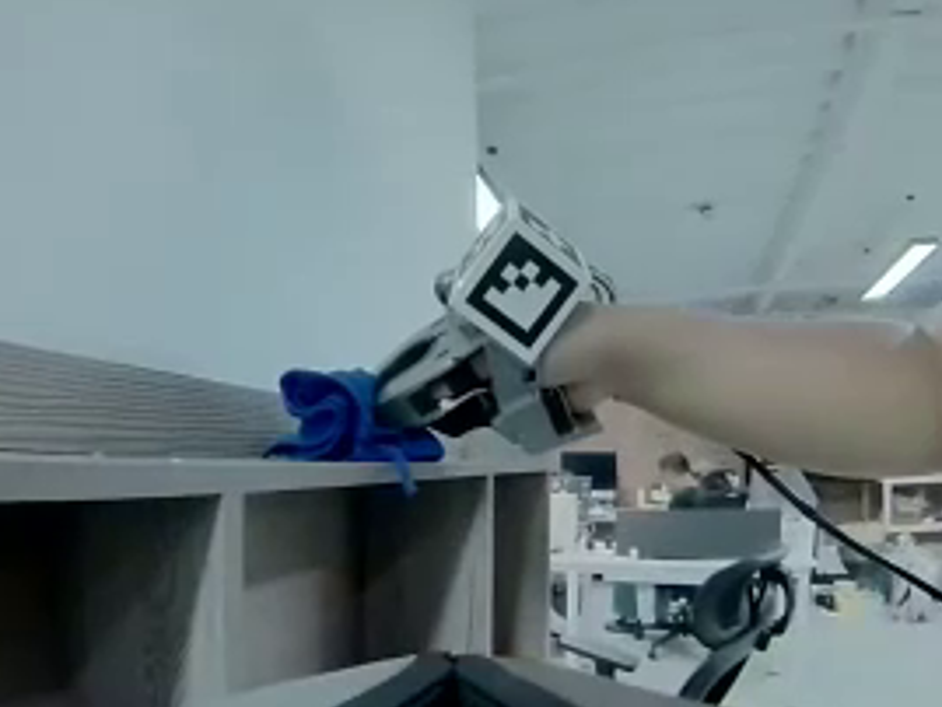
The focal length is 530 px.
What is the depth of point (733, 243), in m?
3.495
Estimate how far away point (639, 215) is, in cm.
323.1
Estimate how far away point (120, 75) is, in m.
0.271
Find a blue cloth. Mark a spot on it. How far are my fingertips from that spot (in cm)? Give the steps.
Where the fingertips would meet: at (481, 643), depth ≈ 11.0 cm
Blue cloth: at (330, 407), depth ≈ 33.5 cm
Ahead = object depth - fingertip depth = 33.5 - 11.0 = 22.5 cm
Right of the fingertips ≈ -8.2 cm
Down from the fingertips ≈ -4.9 cm
Distance = sqrt(ahead^2 + right^2 + down^2) = sqrt(22.5^2 + (-8.2)^2 + (-4.9)^2) = 24.4 cm
